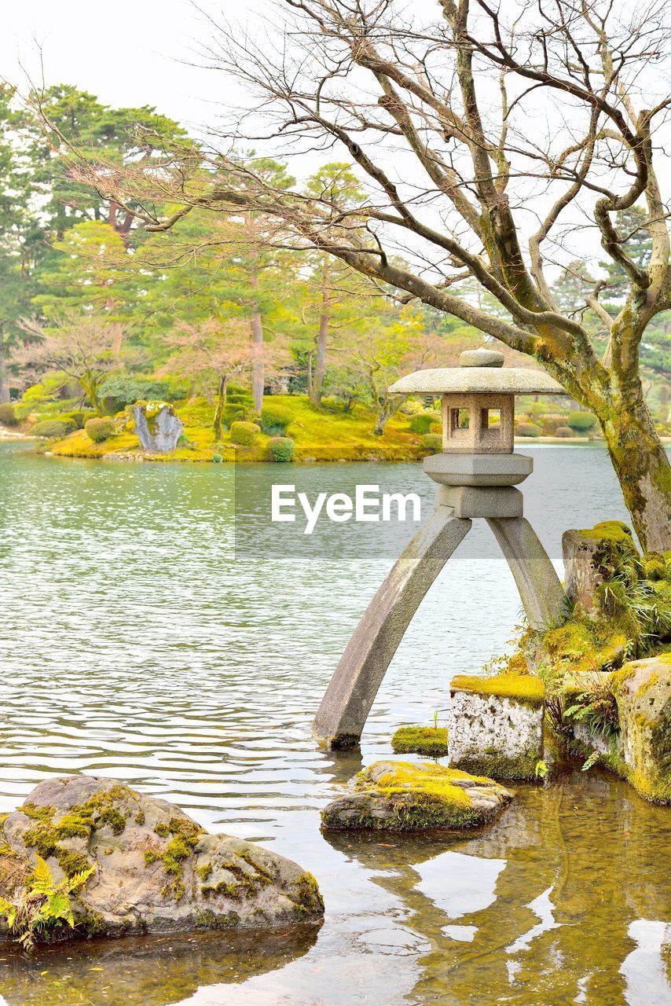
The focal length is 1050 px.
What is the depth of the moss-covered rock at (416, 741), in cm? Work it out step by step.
Opposite edges: (391, 739), (447, 742)
True size ~ 37.8 cm
Size in pixels = sqrt((447 - 391)**2 + (742 - 739)**2) = 56 px
Distance from the camera = focal length * true size / size in pixels = 1050 * 37.8 / 56 = 708.8 cm
